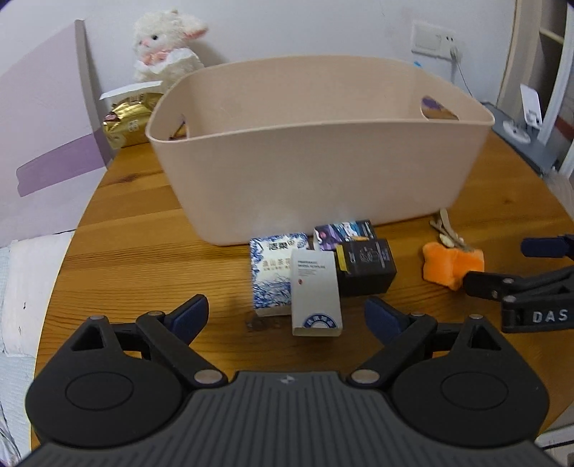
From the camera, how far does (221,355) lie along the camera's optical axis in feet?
0.576

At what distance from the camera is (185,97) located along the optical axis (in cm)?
25.6

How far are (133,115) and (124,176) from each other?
0.120 metres

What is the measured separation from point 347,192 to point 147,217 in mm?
217

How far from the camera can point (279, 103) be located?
31.8 cm

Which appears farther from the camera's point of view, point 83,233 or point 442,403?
point 83,233

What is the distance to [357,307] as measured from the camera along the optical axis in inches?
7.74

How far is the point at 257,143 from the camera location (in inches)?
5.85

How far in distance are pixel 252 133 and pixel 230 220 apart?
78 mm

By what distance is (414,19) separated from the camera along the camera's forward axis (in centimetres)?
44.3

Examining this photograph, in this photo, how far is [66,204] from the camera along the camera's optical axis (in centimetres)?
55.3

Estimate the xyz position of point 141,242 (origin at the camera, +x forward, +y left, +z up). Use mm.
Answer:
(248, 151, -9)

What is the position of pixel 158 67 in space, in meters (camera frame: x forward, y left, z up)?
(0.374, 0.233, 0.301)

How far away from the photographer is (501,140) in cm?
38.5

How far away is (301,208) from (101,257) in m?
0.218

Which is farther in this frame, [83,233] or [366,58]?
[366,58]

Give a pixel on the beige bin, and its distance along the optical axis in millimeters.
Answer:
(316, 162), 165 millimeters

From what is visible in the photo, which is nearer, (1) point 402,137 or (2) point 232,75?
(1) point 402,137
